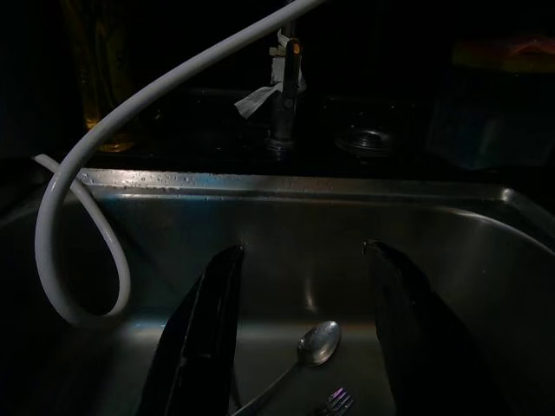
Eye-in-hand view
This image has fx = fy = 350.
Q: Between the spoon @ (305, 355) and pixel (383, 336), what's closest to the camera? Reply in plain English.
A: From the camera's viewpoint, the closer of the spoon @ (305, 355) and pixel (383, 336) is pixel (383, 336).
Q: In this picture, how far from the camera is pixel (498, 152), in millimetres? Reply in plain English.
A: The distance between the lens and pixel (498, 152) is 386 millimetres.
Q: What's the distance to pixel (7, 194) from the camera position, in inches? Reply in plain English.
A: Pixel (7, 194) is at a depth of 12.4 inches.
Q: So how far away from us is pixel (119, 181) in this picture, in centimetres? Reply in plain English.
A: Along the camera's viewing axis, pixel (119, 181) is 35.6 centimetres out.
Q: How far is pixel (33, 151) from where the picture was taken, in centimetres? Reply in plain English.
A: Pixel (33, 151) has a depth from the camera of 33.7 centimetres.
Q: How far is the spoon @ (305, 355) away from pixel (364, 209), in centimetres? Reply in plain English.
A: Between the spoon @ (305, 355) and pixel (364, 209), the distance is 18.6 centimetres.
